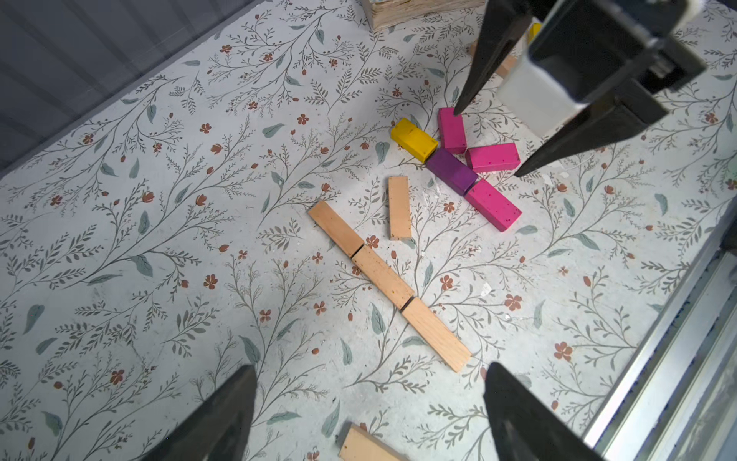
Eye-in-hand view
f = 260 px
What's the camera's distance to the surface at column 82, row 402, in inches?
10.7 inches
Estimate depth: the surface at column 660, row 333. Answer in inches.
10.6 inches
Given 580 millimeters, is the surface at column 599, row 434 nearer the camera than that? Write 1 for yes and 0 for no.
1
